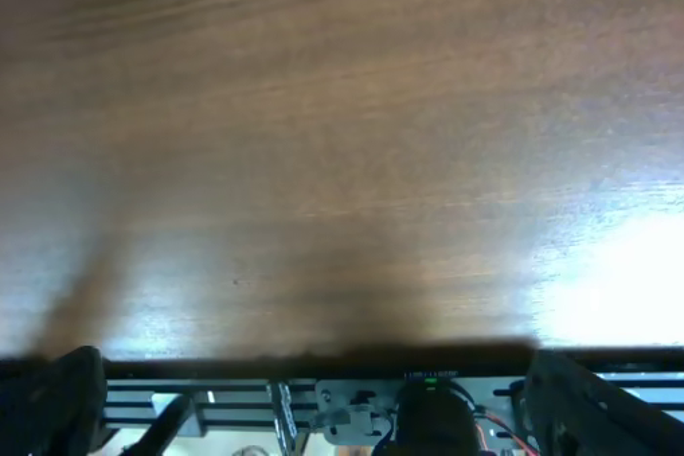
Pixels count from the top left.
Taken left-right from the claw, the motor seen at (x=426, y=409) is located 87 mm to the right.
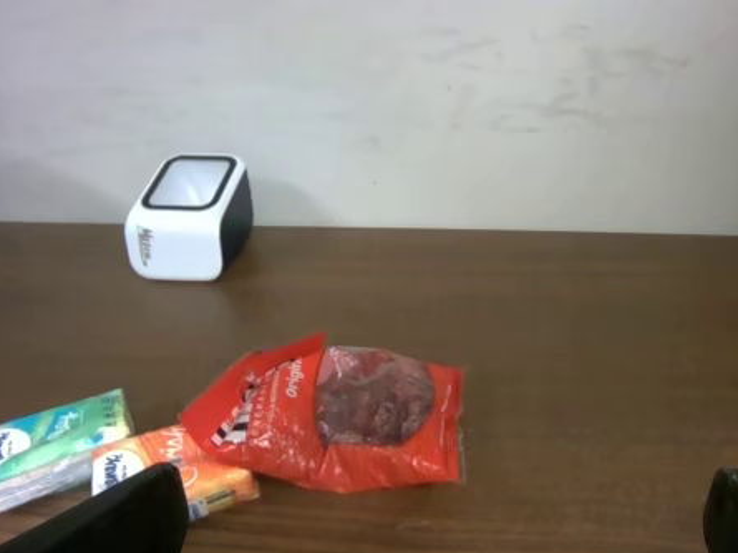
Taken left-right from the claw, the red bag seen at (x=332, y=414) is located 65 mm to the left.
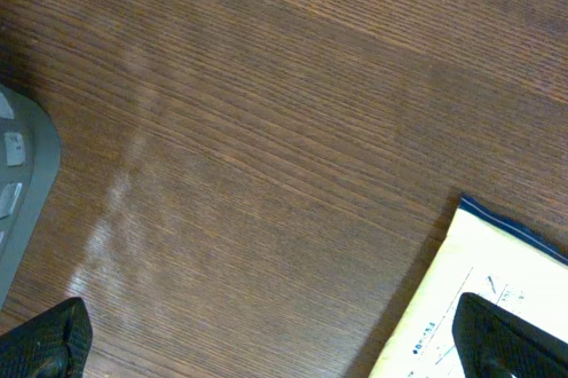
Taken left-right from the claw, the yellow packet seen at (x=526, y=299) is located 136 mm to the right.
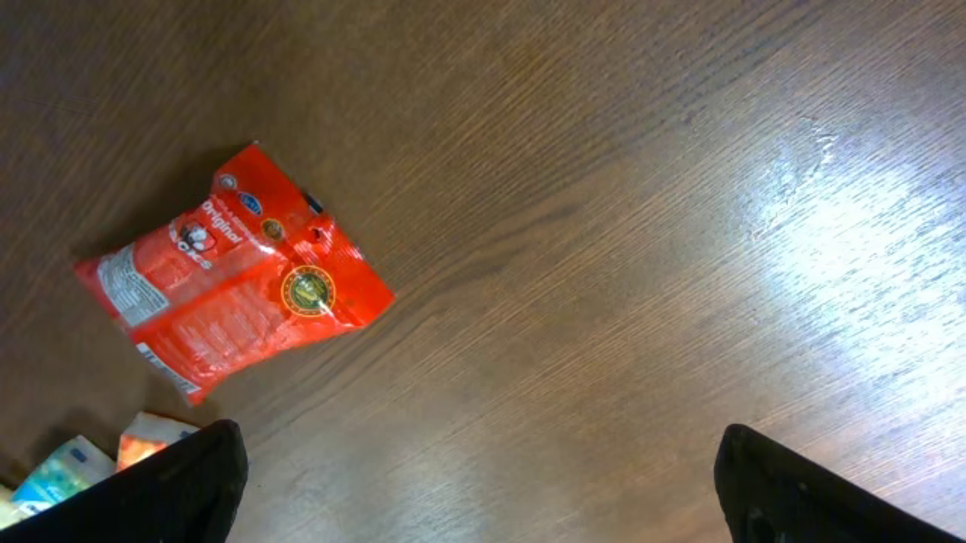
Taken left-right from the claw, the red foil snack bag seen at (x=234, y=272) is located 127 mm to the left.
